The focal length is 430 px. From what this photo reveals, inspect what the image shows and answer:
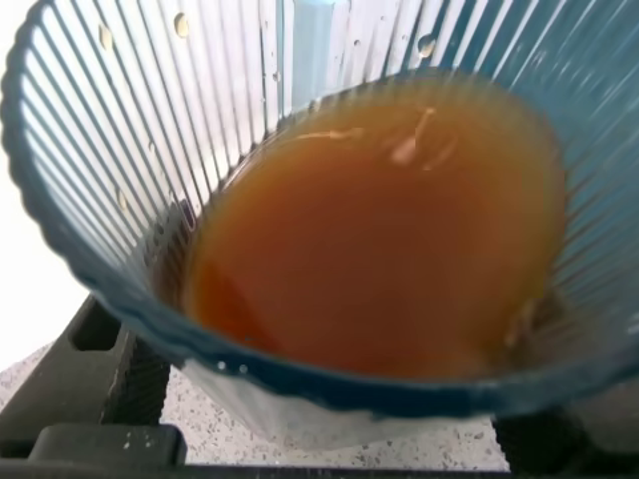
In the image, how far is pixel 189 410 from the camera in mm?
282

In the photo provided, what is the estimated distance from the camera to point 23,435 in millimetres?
61

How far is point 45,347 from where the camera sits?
0.35 m

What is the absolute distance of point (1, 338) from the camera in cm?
32.7

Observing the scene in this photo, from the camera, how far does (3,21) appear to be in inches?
6.48

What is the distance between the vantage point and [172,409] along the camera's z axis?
0.29 meters

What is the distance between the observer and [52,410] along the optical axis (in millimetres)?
64

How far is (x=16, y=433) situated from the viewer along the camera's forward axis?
0.200ft
